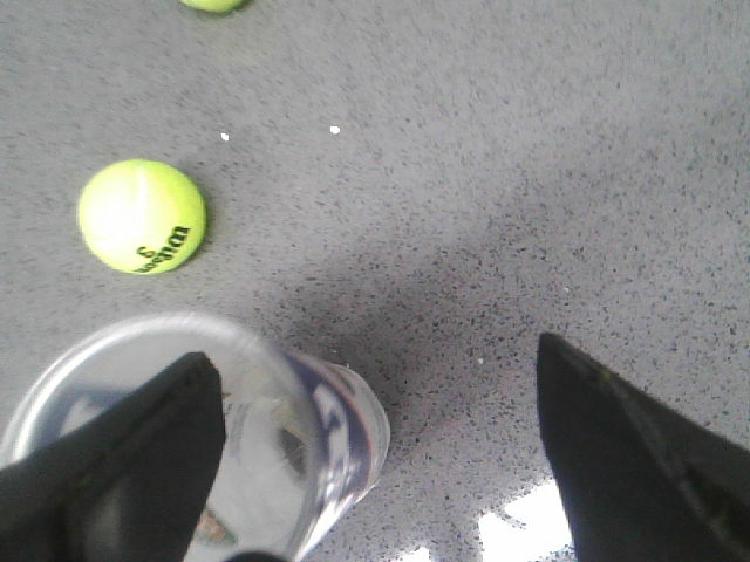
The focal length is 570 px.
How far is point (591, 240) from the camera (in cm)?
34.3
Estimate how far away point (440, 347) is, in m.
0.336
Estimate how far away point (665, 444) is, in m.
0.077
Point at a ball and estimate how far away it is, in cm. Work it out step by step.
Location: (142, 216)
Opposite edges: (141, 158), (141, 274)
Size in pixels = 274 - 158 = 116 px
True size ~ 6.6 cm
Distance from the camera = focal length * true size / size in pixels = 570 * 6.6 / 116 = 32.4 cm
